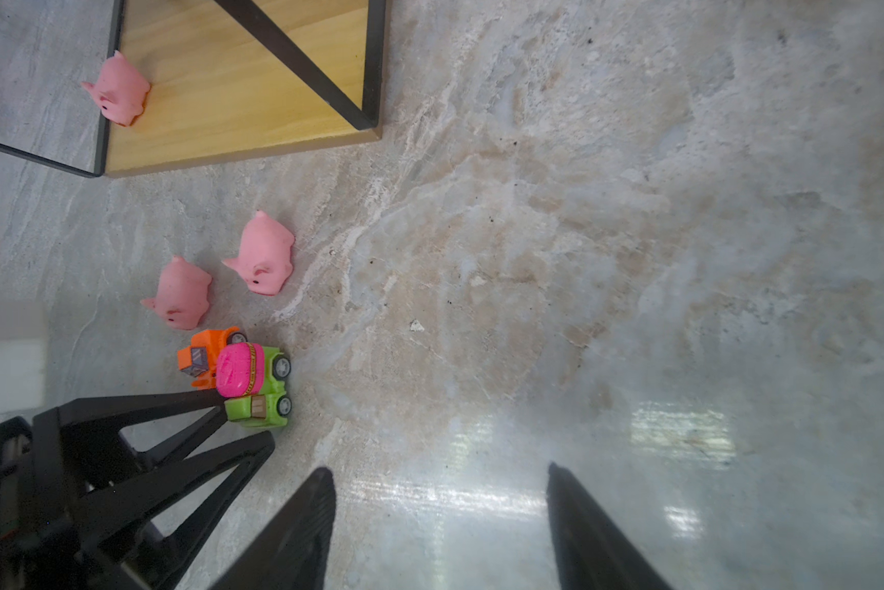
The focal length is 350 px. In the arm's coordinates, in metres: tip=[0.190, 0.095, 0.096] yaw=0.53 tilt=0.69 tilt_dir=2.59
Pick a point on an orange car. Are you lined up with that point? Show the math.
Orange car: at (197, 357)
Going straight down, the gripper lands at: (501, 416)
Gap right in the picture ~ -0.187 m
Gap up in the picture ~ 0.026 m
Picture right, in the arm's axes = (cos(yaw), sin(yaw)) = (cos(0.53), sin(0.53)) = (0.863, 0.506)
Picture up, in the arm's axes = (-sin(yaw), cos(yaw)) = (-0.506, 0.863)
Move = gap right * picture right + gap up * picture up = -0.187 * (0.863, 0.506) + 0.026 * (-0.506, 0.863) = (-0.175, -0.072) m
Goal = tip + move = (0.190, 0.095) + (-0.175, -0.072) = (0.015, 0.023) m
Distance to move = sqrt((-0.175)**2 + (-0.072)**2) = 0.189 m
Lined up (within 0.02 m)? 0.189 >= 0.02, so no
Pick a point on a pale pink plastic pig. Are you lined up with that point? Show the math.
Pale pink plastic pig: at (119, 91)
Going straight down, the gripper lands at: (501, 416)
Gap right in the picture ~ -0.295 m
Gap up in the picture ~ 0.222 m
Picture right, in the arm's axes = (cos(yaw), sin(yaw)) = (cos(0.53), sin(0.53)) = (0.863, 0.506)
Picture up, in the arm's axes = (-sin(yaw), cos(yaw)) = (-0.506, 0.863)
Move = gap right * picture right + gap up * picture up = -0.295 * (0.863, 0.506) + 0.222 * (-0.506, 0.863) = (-0.367, 0.042) m
Goal = tip + move = (0.190, 0.095) + (-0.367, 0.042) = (-0.177, 0.137) m
Distance to move = sqrt((-0.367)**2 + 0.042**2) = 0.369 m
Lined up (within 0.02 m)? 0.369 >= 0.02, so no
